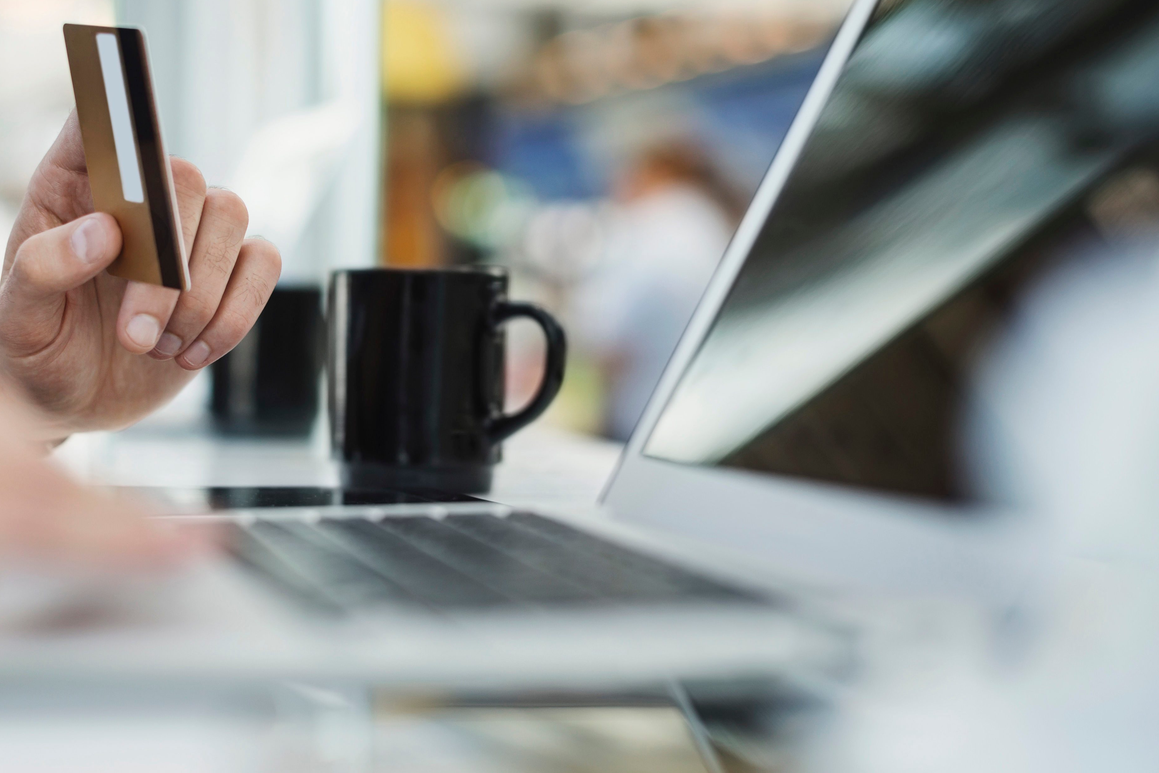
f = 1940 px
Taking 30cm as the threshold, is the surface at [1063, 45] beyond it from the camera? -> Yes.
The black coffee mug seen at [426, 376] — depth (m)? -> 0.746m.
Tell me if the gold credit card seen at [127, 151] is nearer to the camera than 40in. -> Yes.
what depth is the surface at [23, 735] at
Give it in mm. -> 415mm.
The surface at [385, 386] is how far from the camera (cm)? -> 74.9cm.
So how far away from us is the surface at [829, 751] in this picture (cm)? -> 44.5cm.
